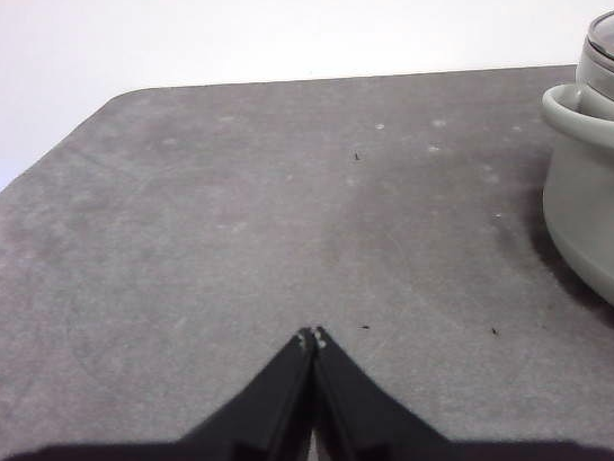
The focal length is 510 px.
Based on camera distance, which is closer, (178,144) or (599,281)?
(599,281)

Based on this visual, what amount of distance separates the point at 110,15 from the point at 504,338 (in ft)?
2.267

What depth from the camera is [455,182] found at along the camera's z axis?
455 mm

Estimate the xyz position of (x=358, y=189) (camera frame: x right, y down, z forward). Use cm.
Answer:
(4.6, -3.6, 45.6)

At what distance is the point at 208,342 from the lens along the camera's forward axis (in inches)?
12.09

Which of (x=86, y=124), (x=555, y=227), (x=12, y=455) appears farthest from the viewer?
(x=86, y=124)

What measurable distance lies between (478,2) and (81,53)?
22.30 inches

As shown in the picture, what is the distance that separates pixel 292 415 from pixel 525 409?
19.7 centimetres

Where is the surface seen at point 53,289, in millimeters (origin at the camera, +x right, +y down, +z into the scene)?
(-180, 42, 366)

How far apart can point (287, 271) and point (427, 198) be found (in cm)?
14.7

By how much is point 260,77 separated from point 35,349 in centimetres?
56.0

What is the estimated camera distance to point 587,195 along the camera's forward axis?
0.277m

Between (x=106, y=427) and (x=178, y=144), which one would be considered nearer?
(x=106, y=427)

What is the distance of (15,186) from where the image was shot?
0.523 m

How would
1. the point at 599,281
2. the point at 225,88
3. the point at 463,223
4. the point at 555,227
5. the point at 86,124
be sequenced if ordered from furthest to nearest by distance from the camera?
the point at 225,88, the point at 86,124, the point at 463,223, the point at 555,227, the point at 599,281

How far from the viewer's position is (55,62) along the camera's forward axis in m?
0.761

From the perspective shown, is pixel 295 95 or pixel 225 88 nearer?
pixel 295 95

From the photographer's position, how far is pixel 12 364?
304mm

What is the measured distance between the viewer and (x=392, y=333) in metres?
0.302

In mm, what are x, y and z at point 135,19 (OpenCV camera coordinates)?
(-242, -298, 735)

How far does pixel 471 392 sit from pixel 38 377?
24.0 centimetres

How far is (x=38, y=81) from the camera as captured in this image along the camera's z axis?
77.4 cm

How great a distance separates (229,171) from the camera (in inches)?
20.12
